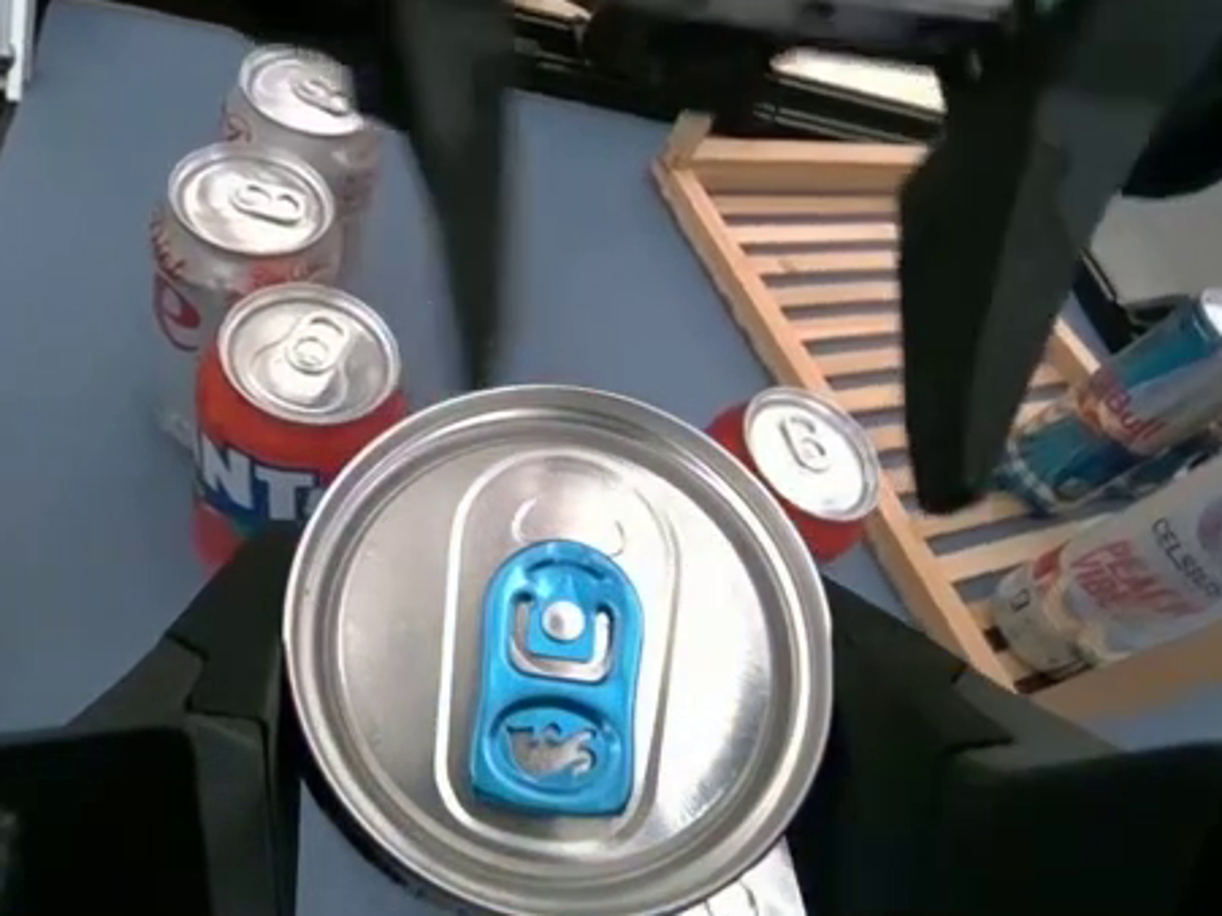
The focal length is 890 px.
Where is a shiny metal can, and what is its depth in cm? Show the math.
Location: (293, 93)
Endpoints: (245, 61), (372, 194)
Apparent size = sqrt((372 - 245)^2 + (194 - 61)^2) = 184 px
True size: about 6.7 cm
Distance = focal length * true size / apparent size = 890 * 6.7 / 184 = 32.4 cm
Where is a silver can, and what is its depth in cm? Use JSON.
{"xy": [245, 229], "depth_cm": 28.2}
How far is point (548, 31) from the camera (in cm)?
60.2
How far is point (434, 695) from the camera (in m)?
0.084
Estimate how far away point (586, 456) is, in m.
0.094
